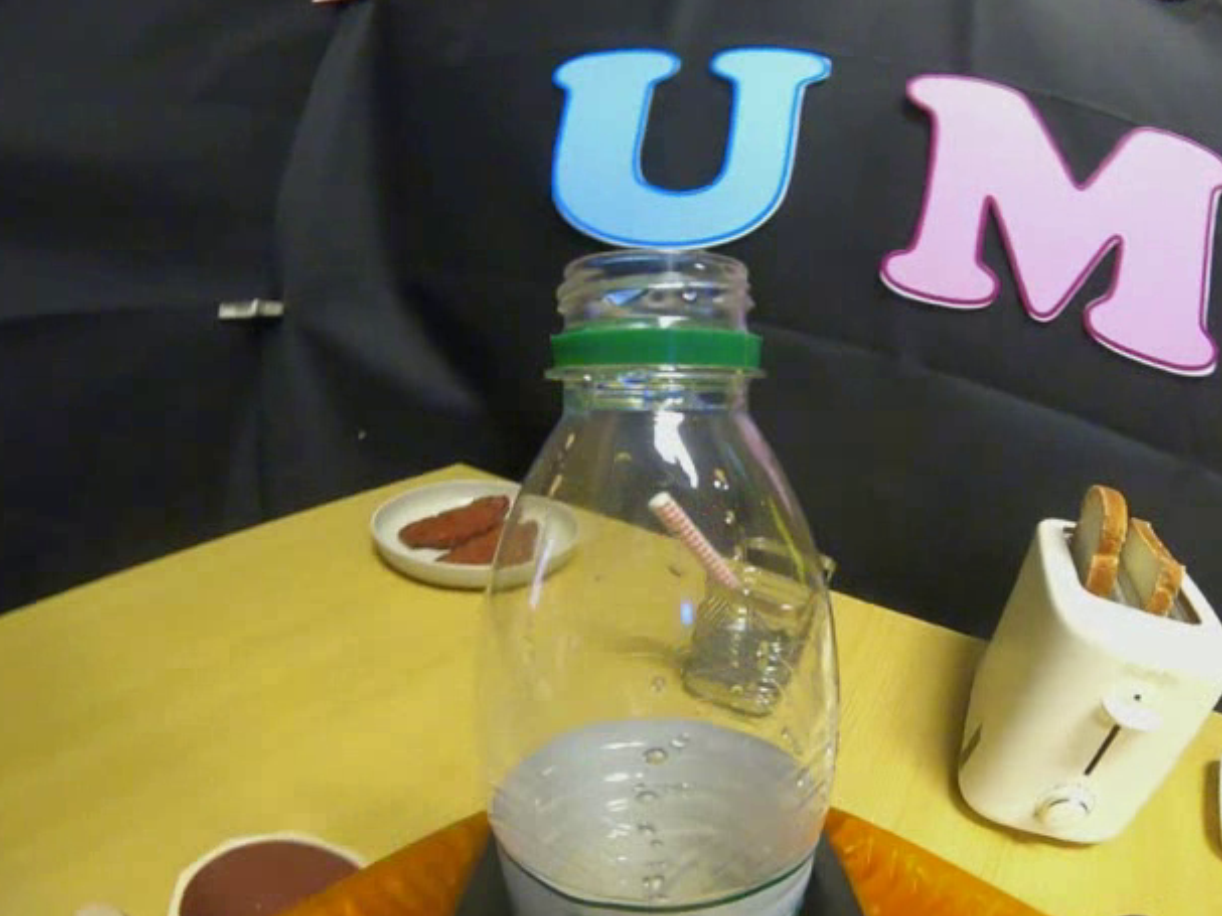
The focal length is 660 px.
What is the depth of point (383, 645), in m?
0.433
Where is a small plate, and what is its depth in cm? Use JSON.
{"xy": [464, 576], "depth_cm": 51.2}
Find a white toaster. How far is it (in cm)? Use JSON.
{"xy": [1100, 681], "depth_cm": 26.0}
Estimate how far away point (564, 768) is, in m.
0.093
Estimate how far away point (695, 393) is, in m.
0.091
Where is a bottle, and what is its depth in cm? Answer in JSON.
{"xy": [661, 631], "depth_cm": 9.0}
